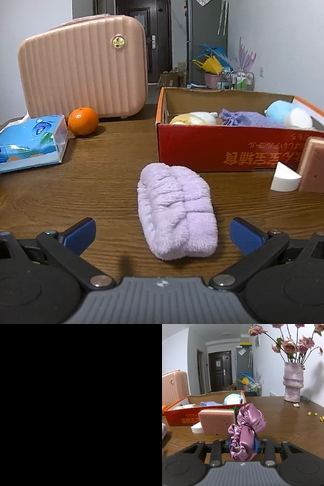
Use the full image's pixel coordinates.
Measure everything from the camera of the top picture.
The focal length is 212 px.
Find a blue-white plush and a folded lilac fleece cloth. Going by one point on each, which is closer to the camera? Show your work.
Blue-white plush: pixel (288, 114), depth ≈ 35.9 cm
Folded lilac fleece cloth: pixel (177, 213), depth ≈ 16.8 cm
Compare the depths: 16.8 < 35.9
Closer: folded lilac fleece cloth
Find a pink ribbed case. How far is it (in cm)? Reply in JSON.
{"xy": [85, 67], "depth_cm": 38.9}
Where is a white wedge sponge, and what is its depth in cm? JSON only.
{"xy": [284, 178], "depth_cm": 23.6}
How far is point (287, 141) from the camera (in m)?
0.250
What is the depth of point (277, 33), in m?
1.200
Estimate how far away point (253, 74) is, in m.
1.798
